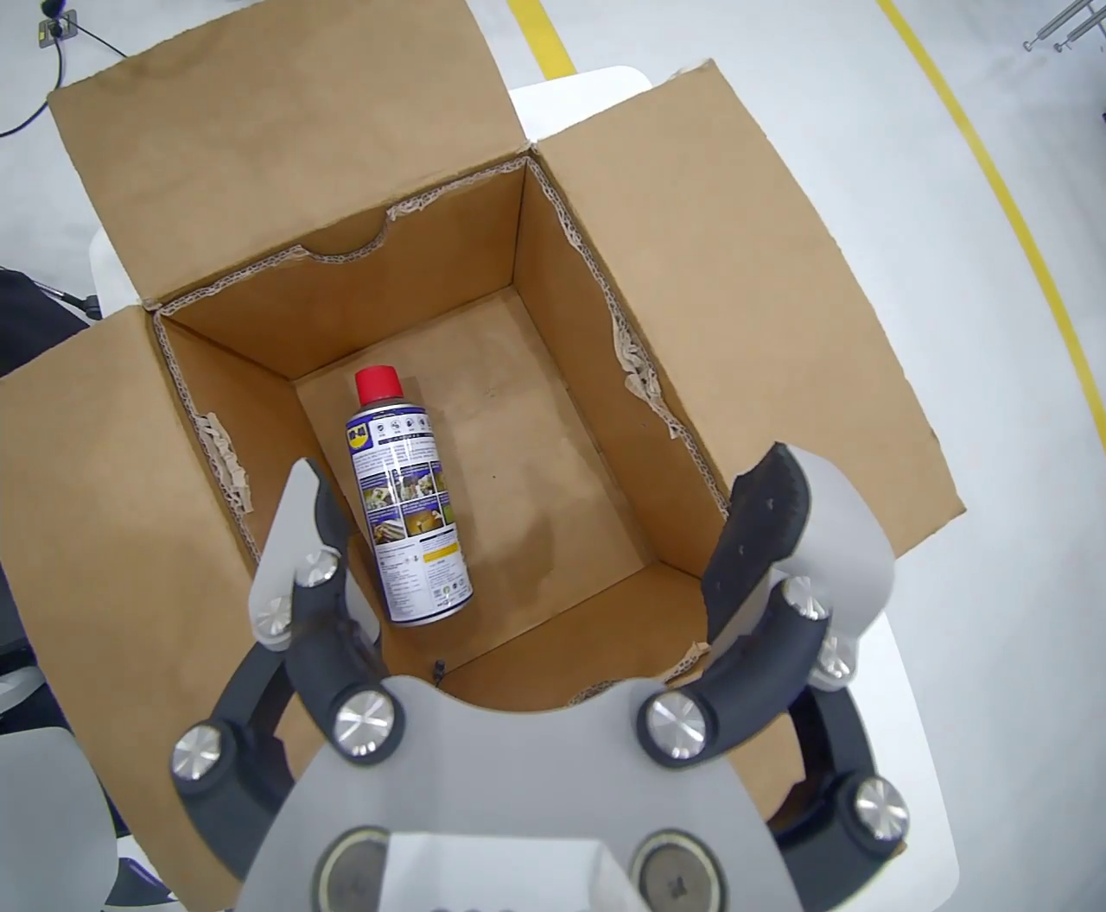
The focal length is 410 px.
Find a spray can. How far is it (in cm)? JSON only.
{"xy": [397, 466], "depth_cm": 29.9}
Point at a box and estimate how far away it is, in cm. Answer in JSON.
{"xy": [608, 312], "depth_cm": 24.2}
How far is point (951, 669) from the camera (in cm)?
104.0
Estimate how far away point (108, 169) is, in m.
0.195
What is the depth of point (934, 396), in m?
1.153
